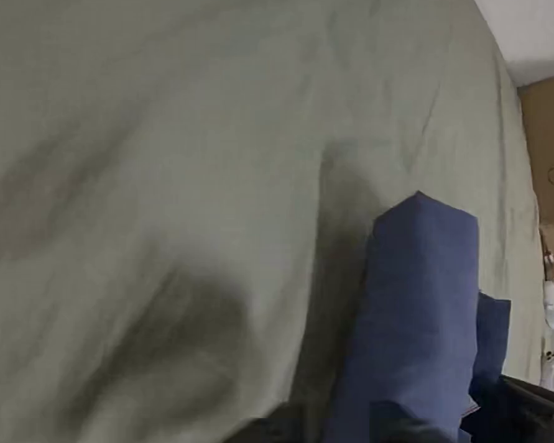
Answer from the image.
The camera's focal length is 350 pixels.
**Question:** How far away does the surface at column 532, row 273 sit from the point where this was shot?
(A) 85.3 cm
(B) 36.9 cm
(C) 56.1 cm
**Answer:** C

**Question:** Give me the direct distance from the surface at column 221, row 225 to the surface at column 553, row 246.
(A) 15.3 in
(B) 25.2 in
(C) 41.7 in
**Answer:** C

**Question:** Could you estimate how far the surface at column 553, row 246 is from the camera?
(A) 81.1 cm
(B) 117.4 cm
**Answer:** A

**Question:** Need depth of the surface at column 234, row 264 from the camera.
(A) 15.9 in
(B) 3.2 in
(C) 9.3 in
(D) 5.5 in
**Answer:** D

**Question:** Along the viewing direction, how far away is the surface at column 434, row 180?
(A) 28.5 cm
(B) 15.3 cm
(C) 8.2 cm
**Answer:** A

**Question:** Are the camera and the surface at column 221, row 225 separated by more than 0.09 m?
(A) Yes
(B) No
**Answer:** A

